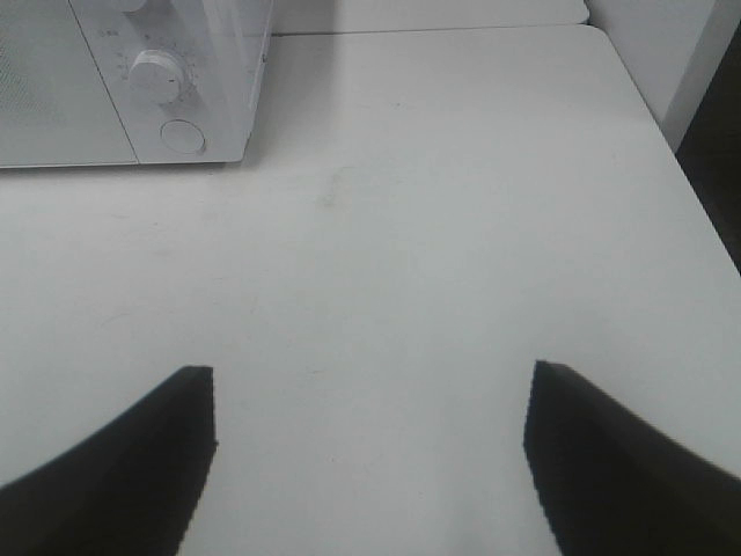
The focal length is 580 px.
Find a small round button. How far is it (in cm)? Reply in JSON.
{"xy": [181, 136], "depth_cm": 49.3}
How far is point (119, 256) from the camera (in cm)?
47.2
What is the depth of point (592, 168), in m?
0.526
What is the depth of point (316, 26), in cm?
69.3
